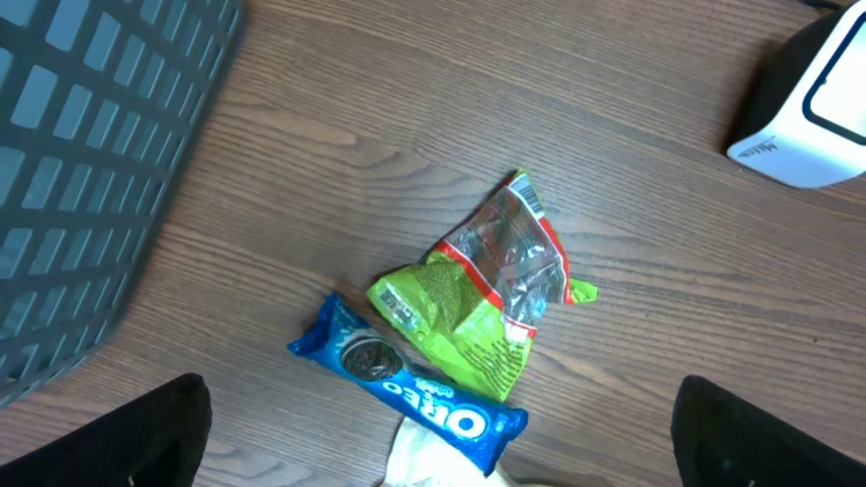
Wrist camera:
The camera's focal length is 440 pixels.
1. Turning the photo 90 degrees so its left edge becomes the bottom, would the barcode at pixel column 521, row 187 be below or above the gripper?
above
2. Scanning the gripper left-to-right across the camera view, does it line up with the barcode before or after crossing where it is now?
after
